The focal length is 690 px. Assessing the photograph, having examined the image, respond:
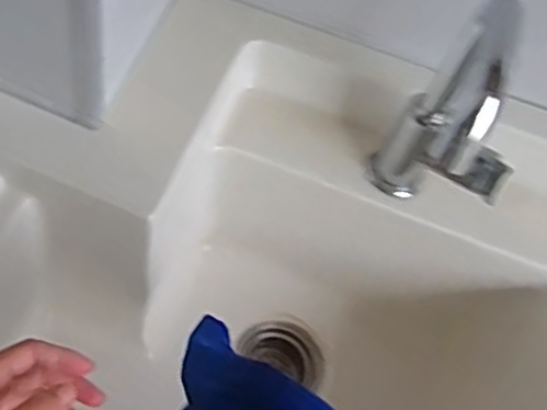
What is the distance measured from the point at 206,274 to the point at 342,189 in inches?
6.83

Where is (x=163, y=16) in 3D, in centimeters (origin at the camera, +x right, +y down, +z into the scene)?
(-11.3, -19.4, 69.5)

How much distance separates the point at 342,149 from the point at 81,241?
303 millimetres

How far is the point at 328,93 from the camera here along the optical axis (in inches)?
28.16

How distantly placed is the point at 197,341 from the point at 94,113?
0.712ft

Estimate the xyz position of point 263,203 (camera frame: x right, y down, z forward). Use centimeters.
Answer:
(-1.4, -0.3, 73.5)

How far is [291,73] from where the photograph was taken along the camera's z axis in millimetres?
703

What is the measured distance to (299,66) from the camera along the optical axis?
0.704 metres

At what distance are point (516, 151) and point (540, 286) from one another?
0.145 meters

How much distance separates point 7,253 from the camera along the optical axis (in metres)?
0.611

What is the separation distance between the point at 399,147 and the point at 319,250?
5.88 inches

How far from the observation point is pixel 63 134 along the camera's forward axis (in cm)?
62.7

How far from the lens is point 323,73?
71.1 centimetres

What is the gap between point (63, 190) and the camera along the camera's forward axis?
2.078 feet

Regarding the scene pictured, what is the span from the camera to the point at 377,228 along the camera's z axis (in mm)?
742

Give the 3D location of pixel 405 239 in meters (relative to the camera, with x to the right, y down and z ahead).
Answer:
(0.125, 0.032, 0.740)

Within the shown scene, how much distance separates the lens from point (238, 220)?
0.746 metres
